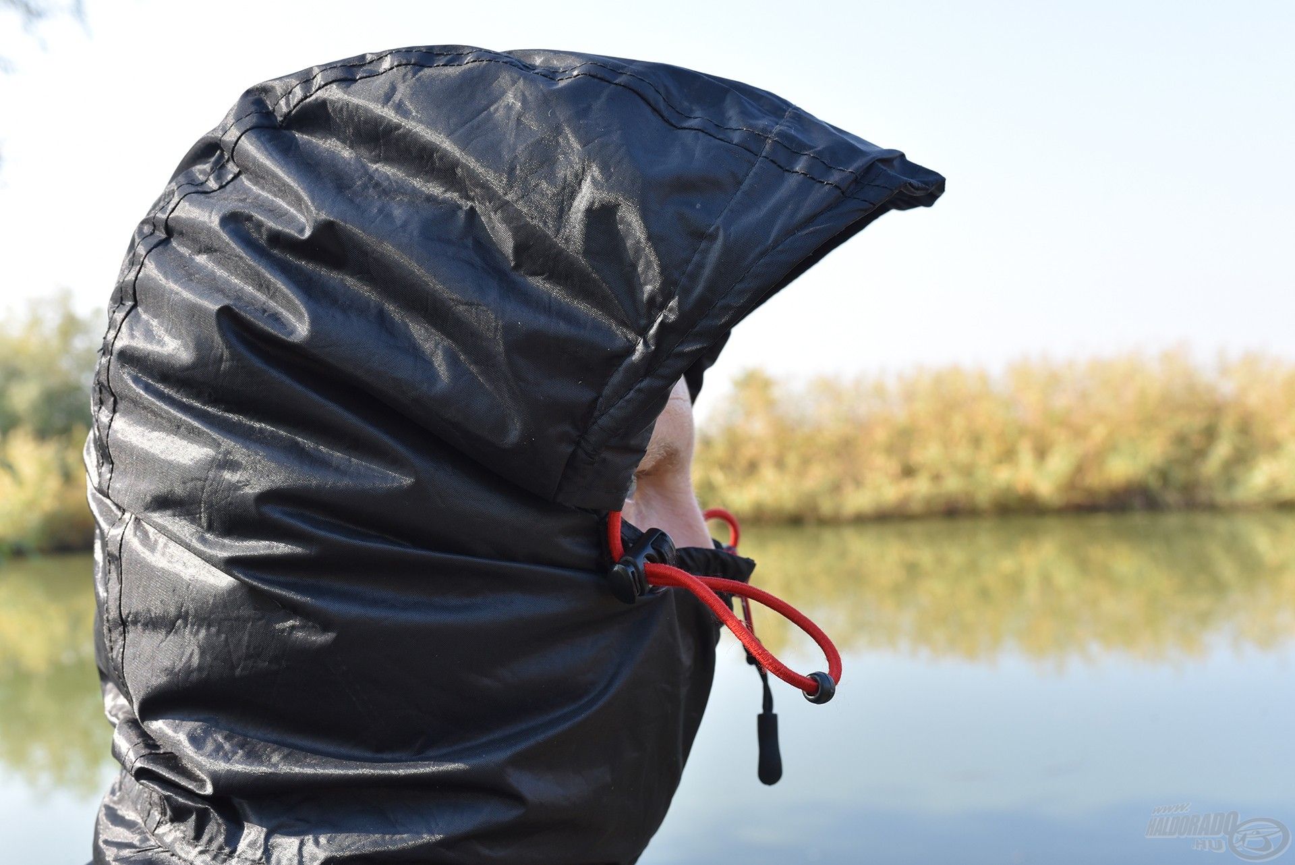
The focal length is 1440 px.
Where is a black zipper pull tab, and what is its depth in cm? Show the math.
Pixel: (767, 733)
Opposite edges: (749, 653), (771, 785)
Size in pixels = √((771 - 749)² + (785 - 653)²) = 134 px
Real size ≈ 5.5 cm
Distance from the camera = focal length × real size / size in pixels = 1440 × 5.5 / 134 = 59.1 cm
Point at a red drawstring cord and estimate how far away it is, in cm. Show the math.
Pixel: (727, 614)
Opposite edges: (608, 521), (838, 679)
Size in pixels = √((838 - 608)² + (679 - 521)²) = 279 px
Real size ≈ 9.8 cm
Distance from the camera = focal length × real size / size in pixels = 1440 × 9.8 / 279 = 50.6 cm
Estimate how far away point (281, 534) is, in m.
0.473
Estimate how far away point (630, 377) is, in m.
0.472
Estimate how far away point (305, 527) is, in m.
0.470
